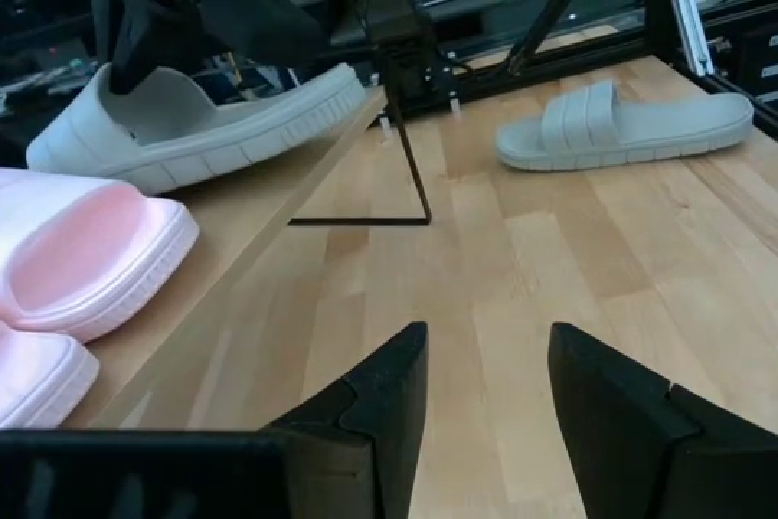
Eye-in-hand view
### How far left/right must the TCP travel to sit in line with the wide strap at <577, 123>?
Right by 0.119 m

### need the TCP aimed at the wide strap at <577, 123>, camera frame up or down?
Up

### What's the approach distance from the fingertips to the wide strap at <577, 123>?
0.384 m

